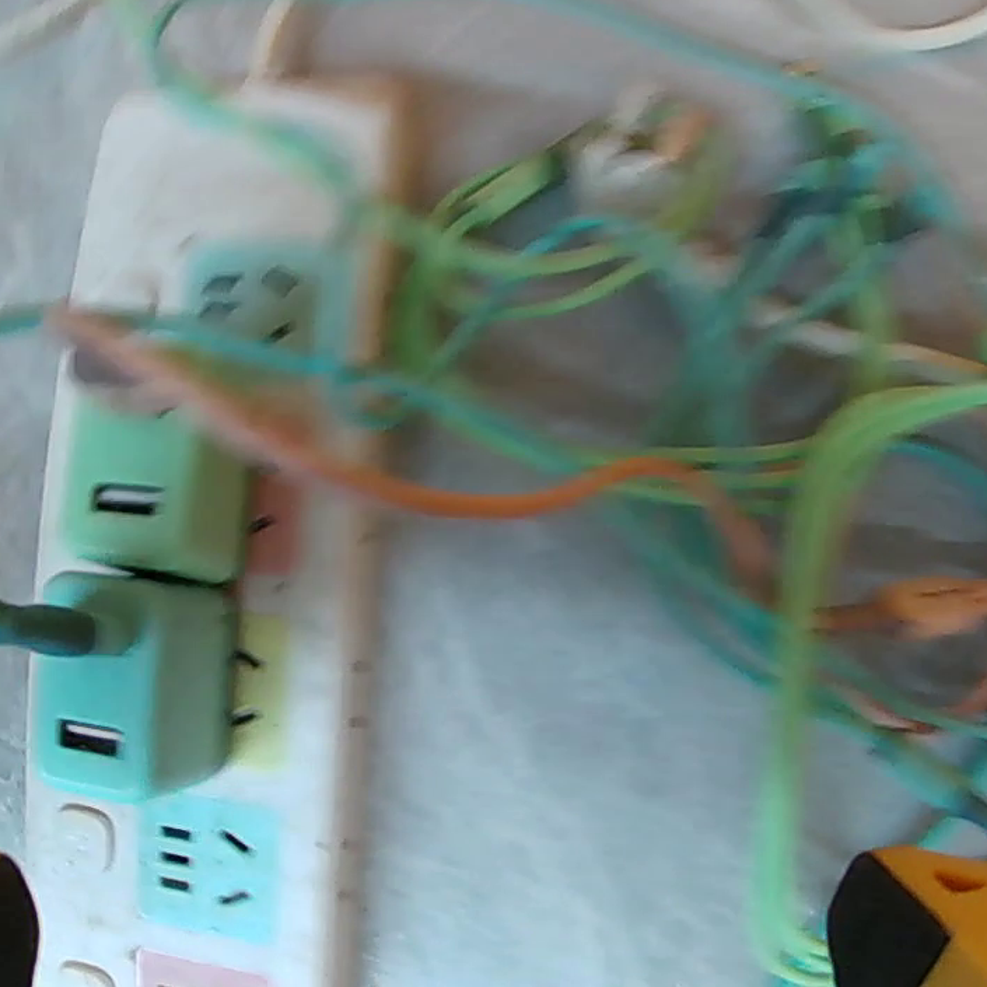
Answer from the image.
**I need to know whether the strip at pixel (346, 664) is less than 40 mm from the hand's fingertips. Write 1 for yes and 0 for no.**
0

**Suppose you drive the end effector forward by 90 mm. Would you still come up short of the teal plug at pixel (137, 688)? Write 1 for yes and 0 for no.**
0

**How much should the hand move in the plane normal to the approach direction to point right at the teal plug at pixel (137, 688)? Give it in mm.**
left: 49 / down: 29

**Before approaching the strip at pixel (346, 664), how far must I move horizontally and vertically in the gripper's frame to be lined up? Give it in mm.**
left: 15 / down: 52

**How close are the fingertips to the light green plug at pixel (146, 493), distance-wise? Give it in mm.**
103

